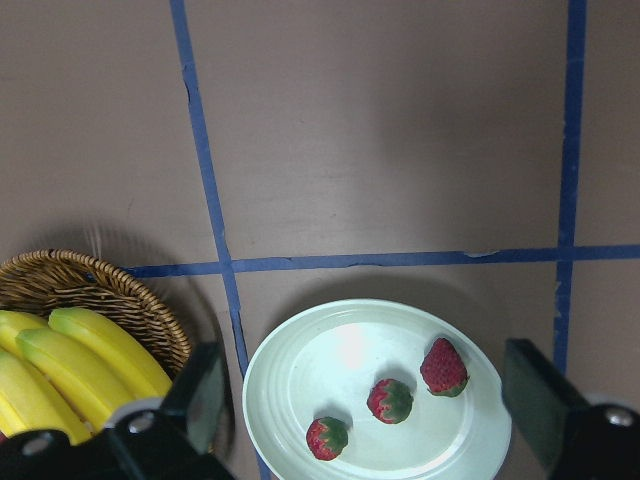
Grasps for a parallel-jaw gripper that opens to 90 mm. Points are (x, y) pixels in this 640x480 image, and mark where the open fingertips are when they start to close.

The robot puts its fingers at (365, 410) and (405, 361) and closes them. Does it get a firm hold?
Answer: Yes

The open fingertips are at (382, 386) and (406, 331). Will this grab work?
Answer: No

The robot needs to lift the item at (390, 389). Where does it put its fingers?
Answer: [[364, 368], [424, 404]]

